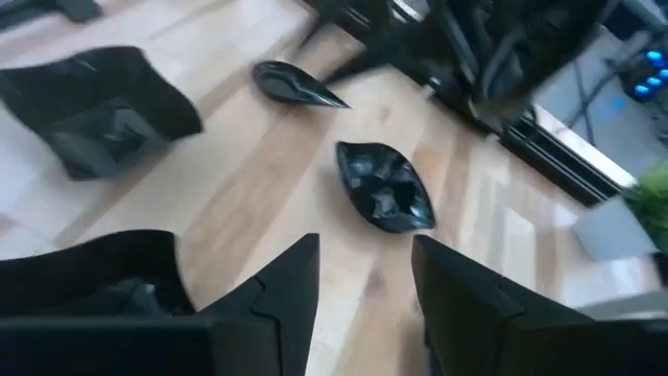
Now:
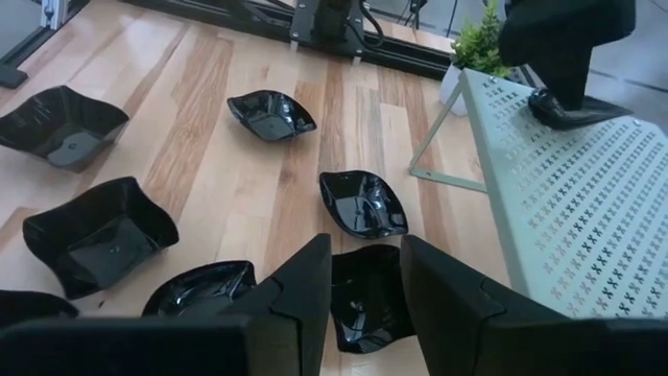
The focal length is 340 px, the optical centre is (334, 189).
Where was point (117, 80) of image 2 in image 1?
[208, 60]
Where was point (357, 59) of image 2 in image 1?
[493, 137]
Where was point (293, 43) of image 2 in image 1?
[428, 88]
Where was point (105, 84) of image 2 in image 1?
[193, 59]
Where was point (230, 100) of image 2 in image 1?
[340, 145]
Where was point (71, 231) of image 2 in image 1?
[43, 293]
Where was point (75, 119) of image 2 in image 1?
[133, 98]
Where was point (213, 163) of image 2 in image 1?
[287, 228]
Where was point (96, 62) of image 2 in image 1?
[193, 25]
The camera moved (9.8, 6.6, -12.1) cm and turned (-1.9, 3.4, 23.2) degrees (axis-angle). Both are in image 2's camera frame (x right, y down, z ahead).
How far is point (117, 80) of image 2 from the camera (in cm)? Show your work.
In image 1: (208, 60)
Lens distortion: small
With the camera's turn undone = (208, 60) rotated by (1.9, -3.4, -23.2) degrees = (138, 110)
Parallax in y = 110 - 80 = 30 px
Pixels from centre = 110 - 189 = -79 px
Depth = (focal length * move down - pixels from centre * move ahead) / parallax = (340 * 6.6 - (-79) * (-12.1)) / 30 = (2244 - 955.9) / 30 = 1288.1 / 30 = 42.9 cm
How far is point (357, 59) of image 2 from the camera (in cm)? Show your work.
In image 1: (493, 137)
Lens distortion: small
With the camera's turn undone = (493, 137) rotated by (1.9, -3.4, -23.2) degrees = (436, 73)
Parallax in x = 436 - 357 = 79 px
Pixels from centre = 436 - 334 = 102 px
Depth = (focal length * move right - pixels from centre * move ahead) / parallax = (340 * 9.8 - 102 * (-12.1)) / 79 = (3332 - (-1234.2)) / 79 = 4566.2 / 79 = 57.8 cm
